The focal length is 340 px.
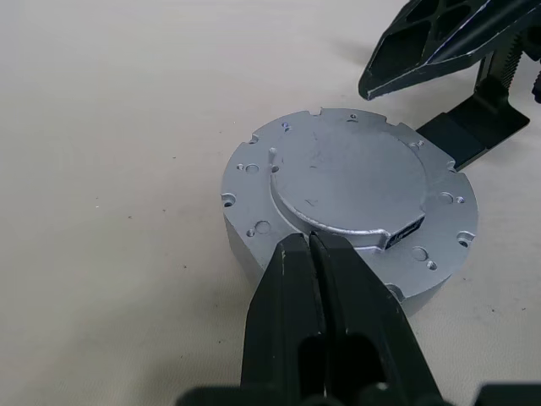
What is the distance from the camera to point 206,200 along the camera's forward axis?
152 mm

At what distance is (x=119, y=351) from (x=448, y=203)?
0.122 metres

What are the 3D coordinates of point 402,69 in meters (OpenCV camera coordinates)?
(0.047, -0.048, 0.120)

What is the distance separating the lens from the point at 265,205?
115 mm

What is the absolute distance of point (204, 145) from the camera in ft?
0.567

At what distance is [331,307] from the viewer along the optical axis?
6.5 cm

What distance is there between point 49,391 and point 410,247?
0.396ft

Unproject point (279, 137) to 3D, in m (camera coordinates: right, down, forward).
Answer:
(0.003, -0.026, 0.133)

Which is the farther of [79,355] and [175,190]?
[175,190]

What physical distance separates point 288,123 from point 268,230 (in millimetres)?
49

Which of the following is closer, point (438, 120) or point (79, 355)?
point (79, 355)

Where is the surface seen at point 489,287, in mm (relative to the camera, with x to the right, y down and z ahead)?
(88, 34, 134)

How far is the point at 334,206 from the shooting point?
0.107m

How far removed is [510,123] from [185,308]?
0.532ft

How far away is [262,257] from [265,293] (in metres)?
0.034

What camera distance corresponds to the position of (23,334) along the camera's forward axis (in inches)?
4.45

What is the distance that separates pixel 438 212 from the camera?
11.2 centimetres

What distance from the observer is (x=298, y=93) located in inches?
8.03

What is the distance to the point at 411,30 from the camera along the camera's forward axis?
113 millimetres

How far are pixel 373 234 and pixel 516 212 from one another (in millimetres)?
101

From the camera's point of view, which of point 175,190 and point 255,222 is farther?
point 175,190
